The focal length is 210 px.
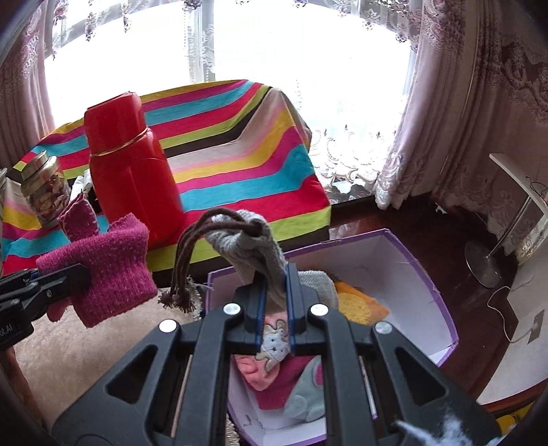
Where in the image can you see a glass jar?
[45, 189]

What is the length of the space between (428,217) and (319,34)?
1414mm

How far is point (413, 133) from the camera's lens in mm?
821

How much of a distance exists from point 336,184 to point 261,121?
2.918 feet

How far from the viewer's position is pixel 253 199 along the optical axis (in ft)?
1.266

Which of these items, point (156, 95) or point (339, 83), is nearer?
point (156, 95)

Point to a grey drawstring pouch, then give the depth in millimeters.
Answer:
(248, 239), 94 millimeters

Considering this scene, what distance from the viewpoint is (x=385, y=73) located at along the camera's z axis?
2.521 ft

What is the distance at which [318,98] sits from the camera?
0.807 m

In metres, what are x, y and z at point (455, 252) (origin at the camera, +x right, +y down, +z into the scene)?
(1.240, 0.268, 1.051)

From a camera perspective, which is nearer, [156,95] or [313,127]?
[156,95]

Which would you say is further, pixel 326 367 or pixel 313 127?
pixel 313 127

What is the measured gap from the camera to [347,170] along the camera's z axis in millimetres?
1186

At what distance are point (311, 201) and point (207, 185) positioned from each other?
0.689 ft

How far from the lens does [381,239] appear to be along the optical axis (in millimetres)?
337

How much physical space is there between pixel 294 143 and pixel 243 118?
20.8 cm

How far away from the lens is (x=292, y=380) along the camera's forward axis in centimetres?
20.3

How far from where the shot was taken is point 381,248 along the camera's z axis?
34.2 centimetres

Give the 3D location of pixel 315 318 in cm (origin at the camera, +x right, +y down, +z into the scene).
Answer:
(1.5, 4.1, 7.4)
